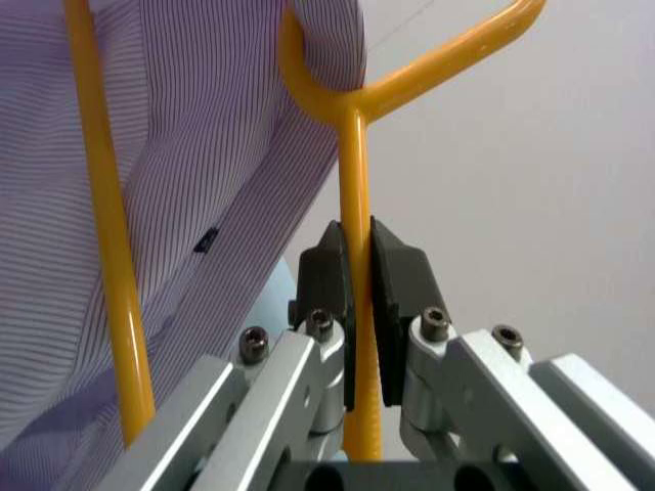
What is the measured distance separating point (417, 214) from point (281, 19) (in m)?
0.501

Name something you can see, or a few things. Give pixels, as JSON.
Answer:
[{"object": "yellow hanger", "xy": [354, 174]}]

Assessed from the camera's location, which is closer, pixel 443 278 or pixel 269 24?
pixel 269 24

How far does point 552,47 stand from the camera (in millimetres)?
616

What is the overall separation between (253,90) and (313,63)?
3.1 cm

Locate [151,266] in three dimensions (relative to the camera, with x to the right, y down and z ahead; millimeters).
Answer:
(-75, 6, 144)

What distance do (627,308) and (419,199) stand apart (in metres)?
0.375

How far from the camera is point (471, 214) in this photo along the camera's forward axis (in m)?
0.598

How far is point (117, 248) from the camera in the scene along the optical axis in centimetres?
13.0

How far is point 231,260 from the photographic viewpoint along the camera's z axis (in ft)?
0.533

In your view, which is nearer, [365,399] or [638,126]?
[365,399]

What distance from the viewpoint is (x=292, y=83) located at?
0.447 ft

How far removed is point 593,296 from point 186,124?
0.678 m

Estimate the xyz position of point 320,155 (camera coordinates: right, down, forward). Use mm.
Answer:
(-1, -31, 150)

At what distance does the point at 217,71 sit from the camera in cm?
14.9

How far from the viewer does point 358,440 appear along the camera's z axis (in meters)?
0.114

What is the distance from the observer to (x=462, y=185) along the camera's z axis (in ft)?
1.984
